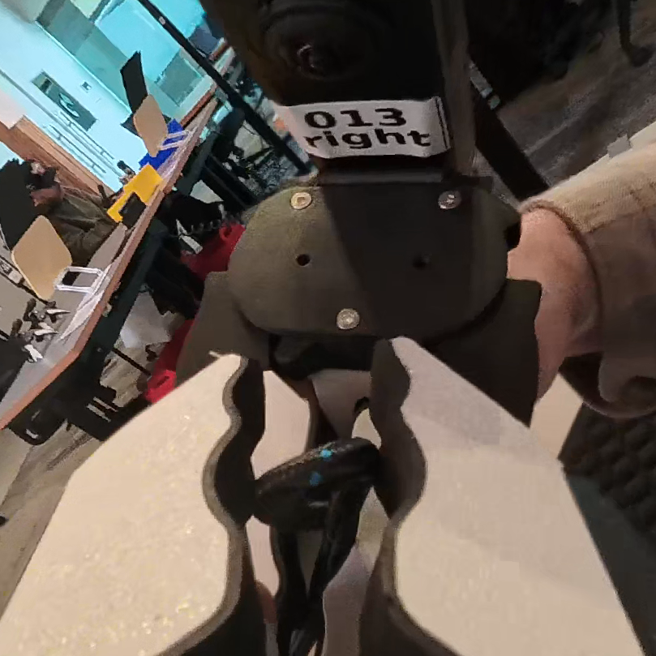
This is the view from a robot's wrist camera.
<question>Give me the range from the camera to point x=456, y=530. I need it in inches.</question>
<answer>3.2 in.</answer>
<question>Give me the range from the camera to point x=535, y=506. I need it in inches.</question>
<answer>3.4 in.</answer>
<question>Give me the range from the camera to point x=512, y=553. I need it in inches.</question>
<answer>3.1 in.</answer>
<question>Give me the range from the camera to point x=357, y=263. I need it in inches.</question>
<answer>6.7 in.</answer>
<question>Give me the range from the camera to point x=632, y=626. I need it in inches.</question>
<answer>2.7 in.</answer>
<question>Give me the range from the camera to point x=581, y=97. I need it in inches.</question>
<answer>93.8 in.</answer>
